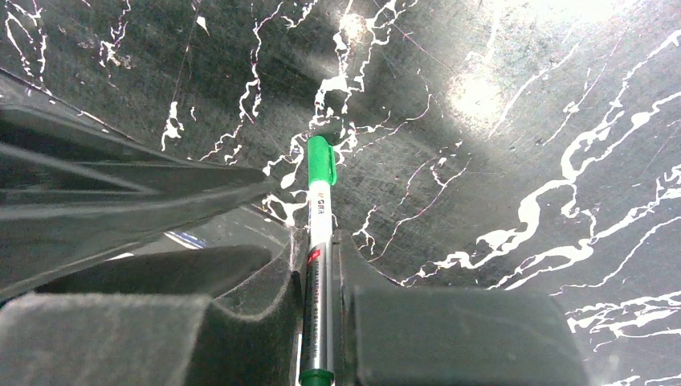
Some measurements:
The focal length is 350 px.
Checking pixel (374,215) against pixel (530,336), the farther from the camera turns out to be pixel (374,215).
Looking through the camera, pixel (127,18) is about 0.179 meters away.
Pixel (373,92) sits 0.180 meters from the camera.
The camera is separated from pixel (638,80) by 0.155 meters.
Pixel (334,192) has a depth from the camera of 0.225 meters.
